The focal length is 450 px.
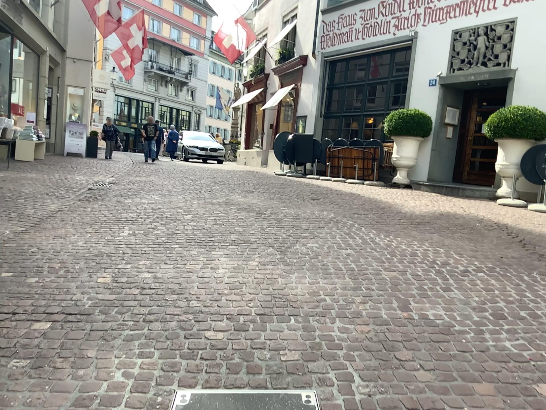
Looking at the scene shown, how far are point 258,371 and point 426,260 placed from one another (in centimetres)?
248

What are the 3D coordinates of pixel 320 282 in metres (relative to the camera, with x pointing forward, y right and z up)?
(3.55, 0.40, -0.60)

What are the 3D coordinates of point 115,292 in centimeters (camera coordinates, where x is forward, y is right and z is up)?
(319, -108, -61)

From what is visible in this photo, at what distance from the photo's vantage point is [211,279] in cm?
351

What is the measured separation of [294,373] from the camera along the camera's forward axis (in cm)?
227

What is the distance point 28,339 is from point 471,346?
8.17 feet

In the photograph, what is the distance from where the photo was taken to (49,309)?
113 inches

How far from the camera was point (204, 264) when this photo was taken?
3.87 meters

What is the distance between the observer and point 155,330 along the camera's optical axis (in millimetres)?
2650

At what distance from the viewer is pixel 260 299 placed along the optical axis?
10.4 ft

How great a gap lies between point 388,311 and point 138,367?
164 cm

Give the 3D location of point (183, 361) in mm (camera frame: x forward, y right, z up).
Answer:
(2340, -439, -802)

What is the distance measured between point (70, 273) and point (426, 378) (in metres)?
2.70

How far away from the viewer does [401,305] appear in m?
3.15

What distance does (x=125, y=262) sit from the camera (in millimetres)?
3871

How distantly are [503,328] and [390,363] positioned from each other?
3.14ft

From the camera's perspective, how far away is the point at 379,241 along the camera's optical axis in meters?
4.87
